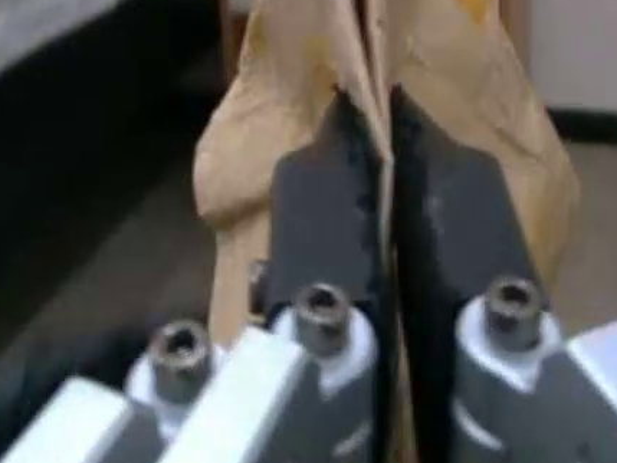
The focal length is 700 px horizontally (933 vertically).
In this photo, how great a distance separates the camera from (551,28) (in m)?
1.19

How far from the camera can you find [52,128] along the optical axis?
2.718ft

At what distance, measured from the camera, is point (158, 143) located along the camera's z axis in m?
1.42

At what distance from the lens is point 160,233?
1146 mm

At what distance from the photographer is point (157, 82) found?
102.4 centimetres

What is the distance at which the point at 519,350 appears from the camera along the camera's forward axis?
91mm

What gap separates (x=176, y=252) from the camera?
3.590ft
